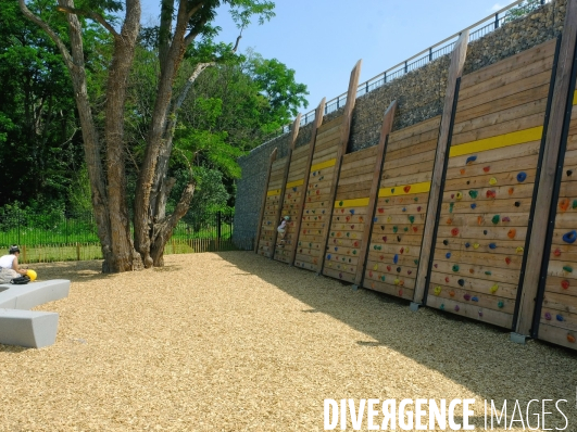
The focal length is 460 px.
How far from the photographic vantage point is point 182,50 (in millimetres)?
11976

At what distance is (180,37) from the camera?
38.7ft

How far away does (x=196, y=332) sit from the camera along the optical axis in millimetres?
5742

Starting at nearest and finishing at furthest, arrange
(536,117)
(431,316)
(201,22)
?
(536,117) → (431,316) → (201,22)

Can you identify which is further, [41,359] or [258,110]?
[258,110]

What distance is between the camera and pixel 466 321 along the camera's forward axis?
20.3 feet

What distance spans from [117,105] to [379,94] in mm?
6112

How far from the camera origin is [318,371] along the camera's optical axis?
4.28 m

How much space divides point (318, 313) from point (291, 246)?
6.01 metres

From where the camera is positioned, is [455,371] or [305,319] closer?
[455,371]

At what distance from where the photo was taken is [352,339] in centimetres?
540

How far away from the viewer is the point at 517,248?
217 inches

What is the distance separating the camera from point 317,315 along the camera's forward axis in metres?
6.67

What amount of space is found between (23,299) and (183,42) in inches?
308

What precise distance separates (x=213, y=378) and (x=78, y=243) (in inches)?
510

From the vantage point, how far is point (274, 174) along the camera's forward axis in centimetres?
1585

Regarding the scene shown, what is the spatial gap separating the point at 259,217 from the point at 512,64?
11.6 metres

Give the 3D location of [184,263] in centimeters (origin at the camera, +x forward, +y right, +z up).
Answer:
(1378, -313, -142)

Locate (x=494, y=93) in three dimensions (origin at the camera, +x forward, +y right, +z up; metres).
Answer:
(6.23, 2.76, 1.64)

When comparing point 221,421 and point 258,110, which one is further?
point 258,110

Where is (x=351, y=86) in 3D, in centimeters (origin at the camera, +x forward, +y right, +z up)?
(1082, 147, 304)

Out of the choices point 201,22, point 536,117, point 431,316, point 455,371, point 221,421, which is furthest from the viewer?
point 201,22

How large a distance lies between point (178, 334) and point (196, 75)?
32.9 feet
